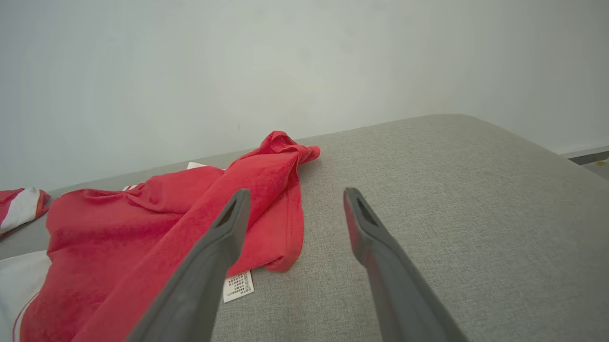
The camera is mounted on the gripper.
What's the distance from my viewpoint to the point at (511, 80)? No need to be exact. Approximately 59 cm.
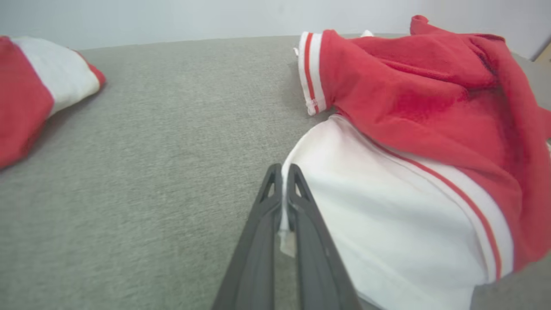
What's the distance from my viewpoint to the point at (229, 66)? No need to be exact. Approximately 23 cm.
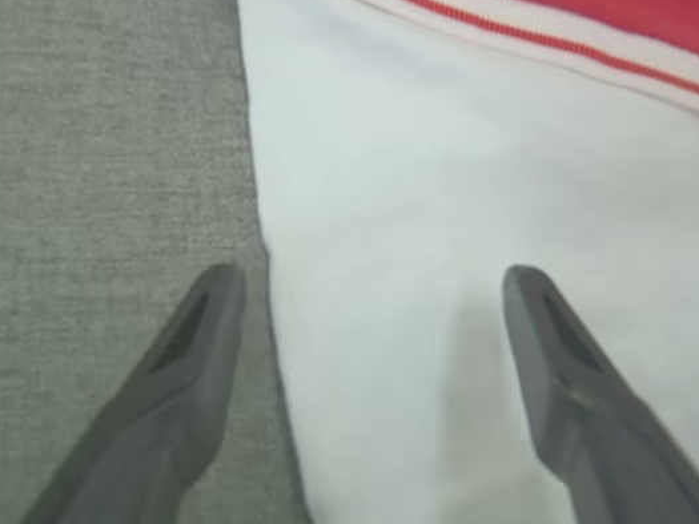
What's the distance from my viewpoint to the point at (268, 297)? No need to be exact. Approximately 11 cm.
